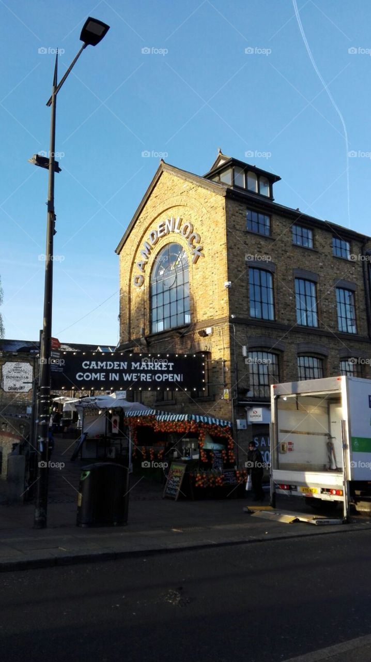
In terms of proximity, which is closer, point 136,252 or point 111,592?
point 111,592

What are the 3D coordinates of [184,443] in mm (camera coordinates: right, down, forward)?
(-27, 3911, 18609)

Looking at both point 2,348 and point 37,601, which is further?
point 2,348

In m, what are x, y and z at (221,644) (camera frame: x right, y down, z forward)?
(0.32, 2.79, 4.76)

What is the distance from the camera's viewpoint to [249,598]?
20.3ft

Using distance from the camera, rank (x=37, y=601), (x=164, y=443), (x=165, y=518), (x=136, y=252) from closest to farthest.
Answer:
(x=37, y=601) → (x=165, y=518) → (x=164, y=443) → (x=136, y=252)

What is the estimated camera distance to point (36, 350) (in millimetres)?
29109

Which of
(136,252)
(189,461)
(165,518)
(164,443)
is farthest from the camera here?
(136,252)

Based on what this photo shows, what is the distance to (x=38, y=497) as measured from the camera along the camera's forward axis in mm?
10375

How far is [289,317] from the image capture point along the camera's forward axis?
20.8 meters

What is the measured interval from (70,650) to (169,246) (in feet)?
63.0

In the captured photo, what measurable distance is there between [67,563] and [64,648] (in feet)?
11.4

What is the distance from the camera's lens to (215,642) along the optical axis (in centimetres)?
482

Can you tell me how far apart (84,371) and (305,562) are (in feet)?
35.3

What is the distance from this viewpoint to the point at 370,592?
6523mm

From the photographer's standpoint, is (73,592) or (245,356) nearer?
(73,592)

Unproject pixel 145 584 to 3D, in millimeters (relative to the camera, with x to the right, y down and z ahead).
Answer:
(-507, 3244, 6859)

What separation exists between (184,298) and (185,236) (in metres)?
2.48

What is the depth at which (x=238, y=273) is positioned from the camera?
19.4 meters

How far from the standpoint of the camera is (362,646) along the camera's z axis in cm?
476

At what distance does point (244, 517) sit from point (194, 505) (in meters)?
2.13

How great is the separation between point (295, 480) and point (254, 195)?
12873 millimetres

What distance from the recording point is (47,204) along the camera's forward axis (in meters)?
11.7
